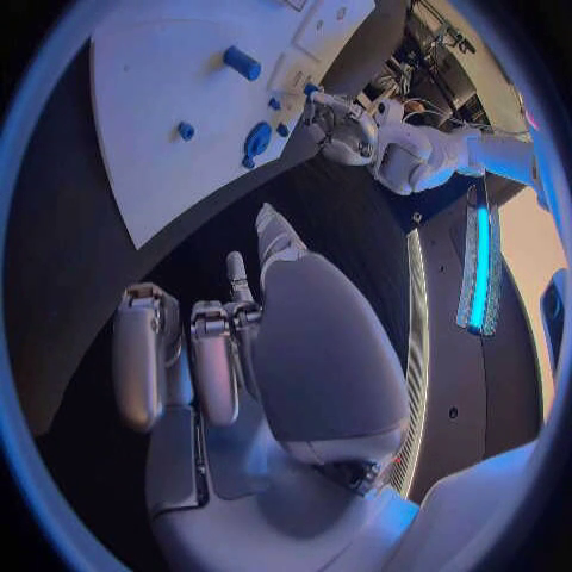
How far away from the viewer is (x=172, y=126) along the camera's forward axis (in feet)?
0.337

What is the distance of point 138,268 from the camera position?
0.706 ft

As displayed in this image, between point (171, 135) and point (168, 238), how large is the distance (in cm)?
18.4

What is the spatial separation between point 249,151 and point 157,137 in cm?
18.5

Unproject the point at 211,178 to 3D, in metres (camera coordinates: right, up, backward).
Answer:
(-0.121, 0.147, -0.235)

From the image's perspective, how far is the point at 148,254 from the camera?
0.725 ft

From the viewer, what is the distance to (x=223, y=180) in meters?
0.271

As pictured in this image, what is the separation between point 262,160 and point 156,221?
0.871ft

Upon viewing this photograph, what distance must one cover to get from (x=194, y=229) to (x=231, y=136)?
19.0 centimetres

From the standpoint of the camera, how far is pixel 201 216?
31.2cm

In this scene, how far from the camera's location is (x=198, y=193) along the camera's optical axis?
233 mm

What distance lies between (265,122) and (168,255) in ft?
0.919

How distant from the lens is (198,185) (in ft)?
0.712

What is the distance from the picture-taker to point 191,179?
0.630ft

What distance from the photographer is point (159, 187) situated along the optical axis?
146mm

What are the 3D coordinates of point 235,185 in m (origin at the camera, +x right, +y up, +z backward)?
(-0.111, 0.190, -0.342)

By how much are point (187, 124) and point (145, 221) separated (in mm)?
118

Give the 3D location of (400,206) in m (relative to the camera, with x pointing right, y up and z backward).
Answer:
(1.950, 1.034, -2.079)
